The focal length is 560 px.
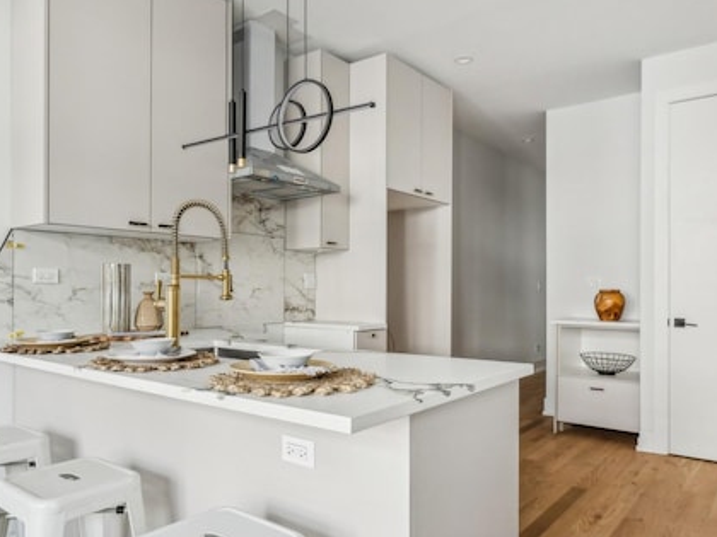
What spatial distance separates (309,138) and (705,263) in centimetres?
263

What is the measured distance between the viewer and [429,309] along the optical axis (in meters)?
4.39

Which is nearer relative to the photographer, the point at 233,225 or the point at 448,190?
the point at 233,225

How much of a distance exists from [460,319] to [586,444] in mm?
1877

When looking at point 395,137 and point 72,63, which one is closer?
point 72,63

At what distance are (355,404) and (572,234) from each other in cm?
417

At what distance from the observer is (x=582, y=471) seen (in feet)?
11.0

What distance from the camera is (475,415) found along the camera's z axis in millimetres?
1445

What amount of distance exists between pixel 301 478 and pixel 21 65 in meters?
2.18

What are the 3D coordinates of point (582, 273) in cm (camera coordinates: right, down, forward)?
(184, 5, 474)

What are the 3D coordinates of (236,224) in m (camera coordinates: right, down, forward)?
(-0.77, -0.27, 3.52)

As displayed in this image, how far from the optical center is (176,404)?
5.48 ft

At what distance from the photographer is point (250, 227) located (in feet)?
11.9

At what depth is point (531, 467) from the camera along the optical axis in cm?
342

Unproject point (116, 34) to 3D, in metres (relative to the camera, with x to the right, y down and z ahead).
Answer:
(-1.09, -1.04, 2.54)

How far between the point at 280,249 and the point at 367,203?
66 cm

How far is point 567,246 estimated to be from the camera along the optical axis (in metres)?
4.83

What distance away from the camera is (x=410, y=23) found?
11.2 ft

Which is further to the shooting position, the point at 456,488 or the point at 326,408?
the point at 456,488

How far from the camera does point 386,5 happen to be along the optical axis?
3201mm

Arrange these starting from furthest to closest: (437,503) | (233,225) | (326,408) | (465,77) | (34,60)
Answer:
(465,77)
(233,225)
(34,60)
(437,503)
(326,408)

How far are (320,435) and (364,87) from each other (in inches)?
120

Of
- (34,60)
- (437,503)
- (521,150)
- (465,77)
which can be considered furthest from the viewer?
(521,150)
